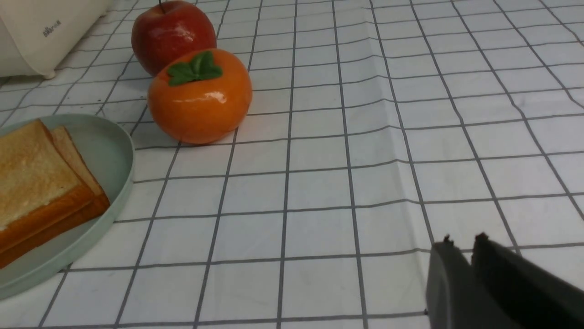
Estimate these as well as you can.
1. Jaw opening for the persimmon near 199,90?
Edge to edge, the persimmon near 199,90 spans 8.4 cm.
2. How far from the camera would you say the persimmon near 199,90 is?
The persimmon near 199,90 appears at a camera distance of 31.4 cm.
